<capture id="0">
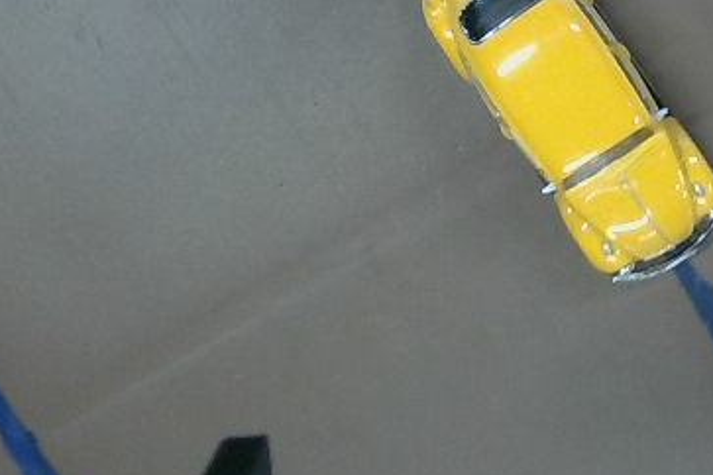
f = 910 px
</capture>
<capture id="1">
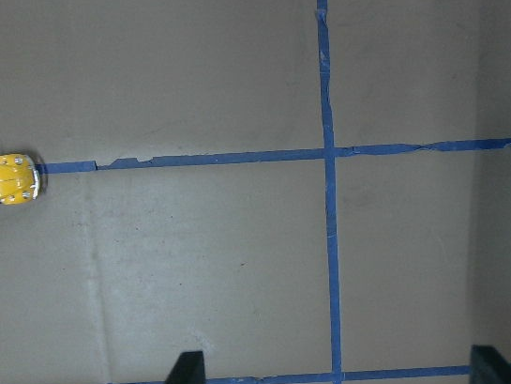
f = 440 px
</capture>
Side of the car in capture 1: left.
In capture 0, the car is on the right.
